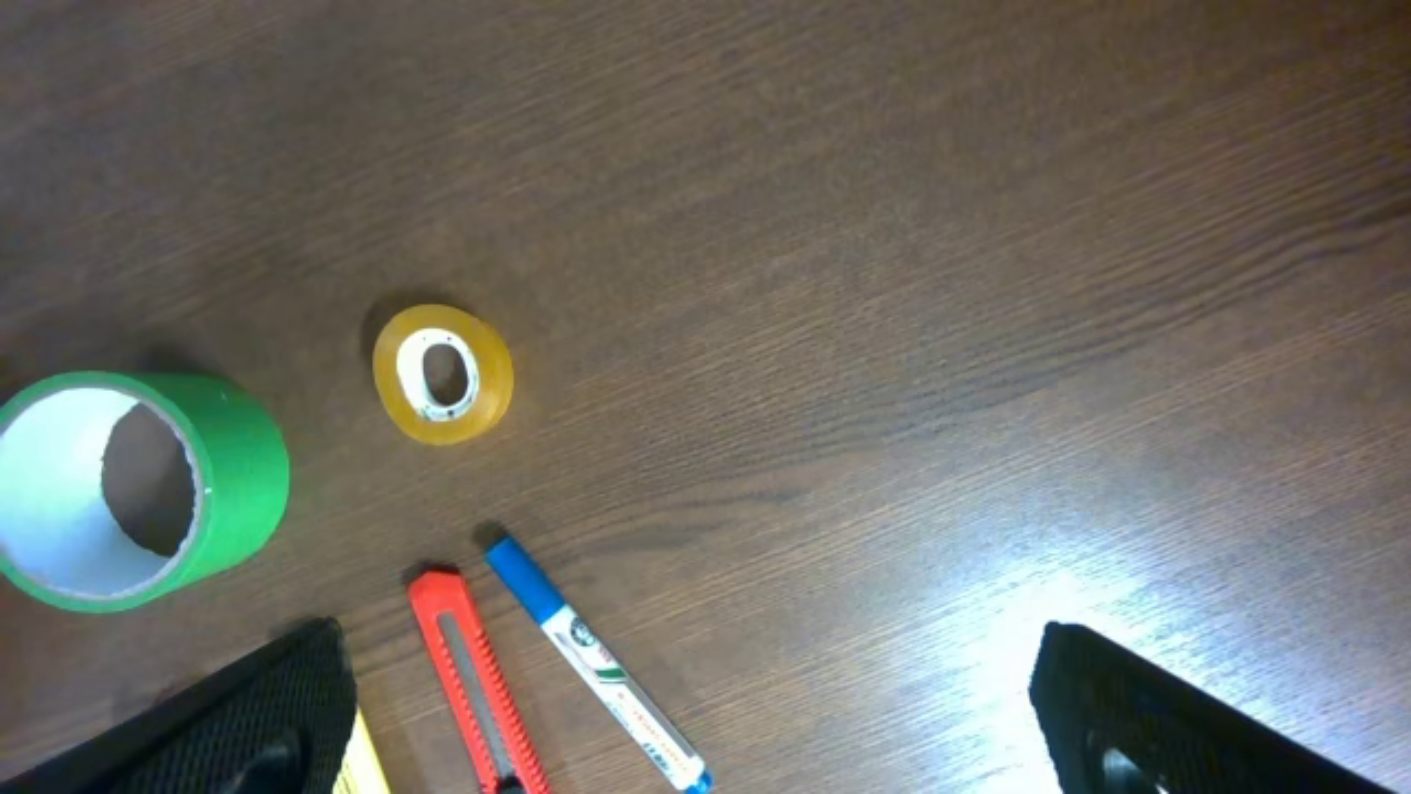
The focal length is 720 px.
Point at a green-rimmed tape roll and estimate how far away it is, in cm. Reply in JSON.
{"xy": [71, 559], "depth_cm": 27.8}
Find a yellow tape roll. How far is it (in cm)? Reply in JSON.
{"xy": [428, 327], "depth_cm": 29.0}
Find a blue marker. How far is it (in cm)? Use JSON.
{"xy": [585, 651], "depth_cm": 30.0}
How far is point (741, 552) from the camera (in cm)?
31.2
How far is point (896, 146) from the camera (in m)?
0.308
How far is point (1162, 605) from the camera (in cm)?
31.4
